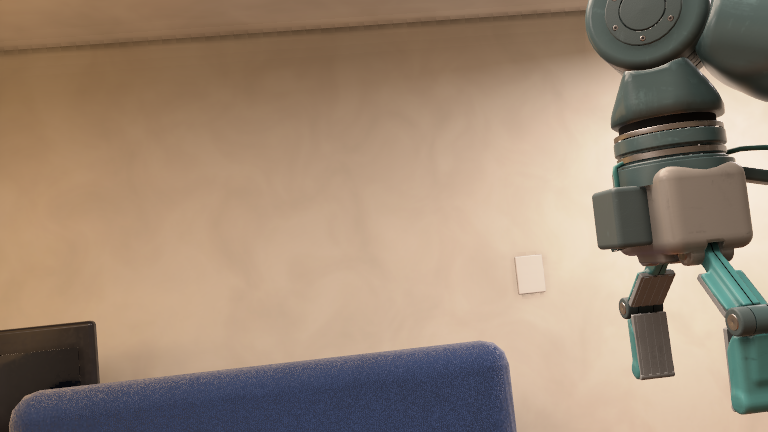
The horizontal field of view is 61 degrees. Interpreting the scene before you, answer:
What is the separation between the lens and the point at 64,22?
307.4 cm

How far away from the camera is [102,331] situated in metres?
3.26

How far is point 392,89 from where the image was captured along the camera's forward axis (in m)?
3.48

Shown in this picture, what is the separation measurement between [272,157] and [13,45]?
54.78 inches

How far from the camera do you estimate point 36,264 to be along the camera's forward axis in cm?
326.5

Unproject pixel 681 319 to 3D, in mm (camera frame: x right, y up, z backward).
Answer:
(1584, -551, -3506)

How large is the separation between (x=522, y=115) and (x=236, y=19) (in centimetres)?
155.7

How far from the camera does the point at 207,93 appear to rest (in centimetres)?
340.3

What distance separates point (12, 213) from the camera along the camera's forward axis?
3.28 metres

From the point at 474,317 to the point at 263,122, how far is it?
58.69 inches

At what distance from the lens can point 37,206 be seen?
3.29 m

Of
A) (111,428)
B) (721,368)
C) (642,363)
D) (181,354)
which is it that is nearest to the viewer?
(642,363)

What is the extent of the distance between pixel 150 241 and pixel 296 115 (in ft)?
3.21

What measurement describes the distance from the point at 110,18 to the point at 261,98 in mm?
793

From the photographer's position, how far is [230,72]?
3.42 meters

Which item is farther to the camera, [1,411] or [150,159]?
[150,159]

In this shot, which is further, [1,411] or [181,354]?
[181,354]

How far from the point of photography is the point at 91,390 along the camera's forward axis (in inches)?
98.33

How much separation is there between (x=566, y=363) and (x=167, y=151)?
2335mm

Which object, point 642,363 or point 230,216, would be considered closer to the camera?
point 642,363

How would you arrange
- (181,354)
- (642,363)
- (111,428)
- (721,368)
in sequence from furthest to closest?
(721,368) → (181,354) → (111,428) → (642,363)

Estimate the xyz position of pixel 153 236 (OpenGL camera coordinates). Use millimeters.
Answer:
(-1163, -103, -3321)

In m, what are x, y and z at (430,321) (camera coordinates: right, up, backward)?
(0.240, -0.544, -3.398)
